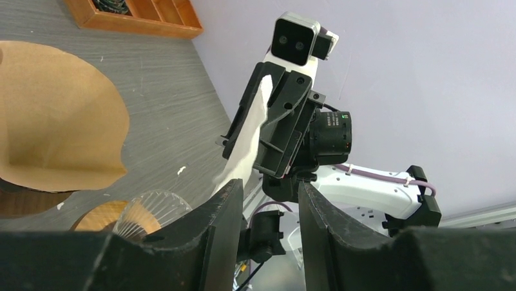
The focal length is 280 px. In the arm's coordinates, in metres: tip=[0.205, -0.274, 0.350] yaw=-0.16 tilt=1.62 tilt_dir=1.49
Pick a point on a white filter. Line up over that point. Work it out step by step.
White filter: pixel (248, 140)
Going straight down, the gripper lands: left of the image
Gap right in the image ≈ 0.008 m
Gap up in the image ≈ 0.060 m
Image right, in the arm's axes = (cos(yaw), sin(yaw)) = (cos(-0.16), sin(-0.16)) = (0.987, -0.159)
Image up, in the arm's axes = (-sin(yaw), cos(yaw)) = (0.159, 0.987)
Move = gap right * image right + gap up * image up = 0.008 * (0.987, -0.159) + 0.060 * (0.159, 0.987) = (0.017, 0.058) m
New position = tip + move = (0.205, -0.274) + (0.017, 0.058) = (0.222, -0.216) m
Distance to move = sqrt(0.017^2 + 0.058^2) = 0.060 m
Lined up before moving (within 0.02 m)? 0.060 >= 0.02, so no
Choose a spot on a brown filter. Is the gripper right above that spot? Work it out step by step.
Brown filter: pixel (51, 120)
Going straight down, the gripper lands: left of the image
Gap right in the image ≈ -0.078 m, ignoring height (the point only appears right of the landing spot because of the viewpoint)
Gap up in the image ≈ 0.085 m
Image right, in the arm's axes = (cos(yaw), sin(yaw)) = (cos(-0.16), sin(-0.16)) = (0.987, -0.159)
Image up, in the arm's axes = (-sin(yaw), cos(yaw)) = (0.159, 0.987)
Move = gap right * image right + gap up * image up = -0.078 * (0.987, -0.159) + 0.085 * (0.159, 0.987) = (-0.063, 0.096) m
New position = tip + move = (0.205, -0.274) + (-0.063, 0.096) = (0.142, -0.178) m
Distance to move = sqrt((-0.063)^2 + 0.096^2) = 0.115 m
Lined up (within 0.02 m)? 0.115 >= 0.02, so no
